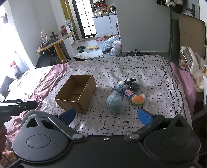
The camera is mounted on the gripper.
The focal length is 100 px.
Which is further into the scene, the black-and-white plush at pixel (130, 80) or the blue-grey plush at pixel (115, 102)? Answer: Probably the black-and-white plush.
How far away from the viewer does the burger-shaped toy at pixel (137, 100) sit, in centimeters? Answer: Depth: 40.8 centimeters.
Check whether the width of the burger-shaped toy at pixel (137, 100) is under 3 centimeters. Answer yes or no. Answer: no
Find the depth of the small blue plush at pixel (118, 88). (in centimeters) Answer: 48.9 centimeters from the camera.
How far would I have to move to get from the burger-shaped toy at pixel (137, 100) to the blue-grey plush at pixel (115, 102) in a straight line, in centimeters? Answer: Straight line: 11.0 centimeters.
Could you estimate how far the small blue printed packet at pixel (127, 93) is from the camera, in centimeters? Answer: Roughly 45.7 centimeters from the viewpoint.
